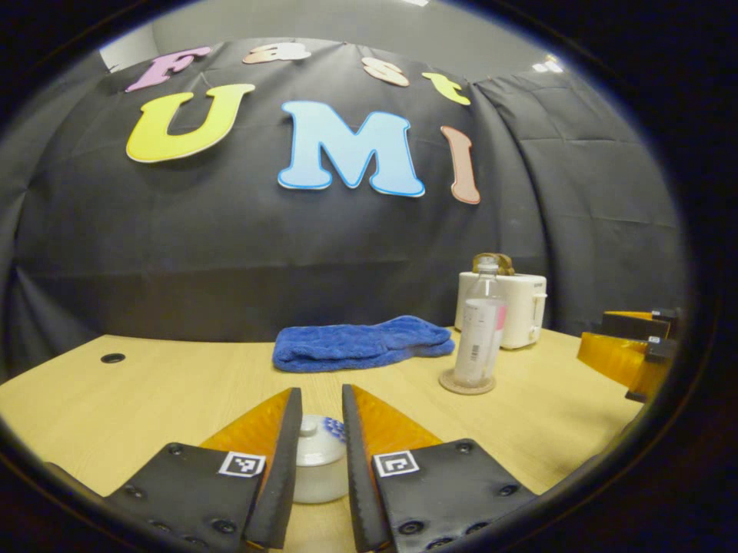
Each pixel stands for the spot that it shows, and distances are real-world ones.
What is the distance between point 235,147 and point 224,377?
21.89 inches

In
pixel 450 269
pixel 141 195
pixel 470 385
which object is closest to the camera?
pixel 470 385

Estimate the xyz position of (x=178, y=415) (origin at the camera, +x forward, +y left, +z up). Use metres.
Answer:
(0.183, 0.220, -0.197)

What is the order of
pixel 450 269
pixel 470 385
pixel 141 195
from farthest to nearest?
pixel 450 269
pixel 141 195
pixel 470 385

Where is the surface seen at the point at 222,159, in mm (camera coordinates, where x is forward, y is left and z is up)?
(425, 315, 312)

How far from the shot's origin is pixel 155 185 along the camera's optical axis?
36.4cm

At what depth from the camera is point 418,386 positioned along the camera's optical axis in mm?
334

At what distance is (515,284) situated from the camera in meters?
0.432

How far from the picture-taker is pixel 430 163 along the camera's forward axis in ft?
2.054

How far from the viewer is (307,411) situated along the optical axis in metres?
0.259

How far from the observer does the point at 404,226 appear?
1.986 feet

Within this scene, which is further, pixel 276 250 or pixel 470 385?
pixel 276 250

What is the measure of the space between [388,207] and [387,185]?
0.065 meters

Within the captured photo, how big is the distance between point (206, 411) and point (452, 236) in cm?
70.7

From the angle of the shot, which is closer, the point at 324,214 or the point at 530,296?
the point at 530,296

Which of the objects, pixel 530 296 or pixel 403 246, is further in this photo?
pixel 403 246

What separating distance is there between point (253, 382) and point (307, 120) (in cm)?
66.6

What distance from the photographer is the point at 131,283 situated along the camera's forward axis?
0.362 m

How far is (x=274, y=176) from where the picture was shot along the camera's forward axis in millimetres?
476

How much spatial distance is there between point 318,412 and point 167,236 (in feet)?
1.630

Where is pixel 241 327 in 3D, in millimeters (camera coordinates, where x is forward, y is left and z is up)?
(481, 281, -131)

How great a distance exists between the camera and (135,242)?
1.174 ft

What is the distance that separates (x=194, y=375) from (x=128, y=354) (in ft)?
0.670
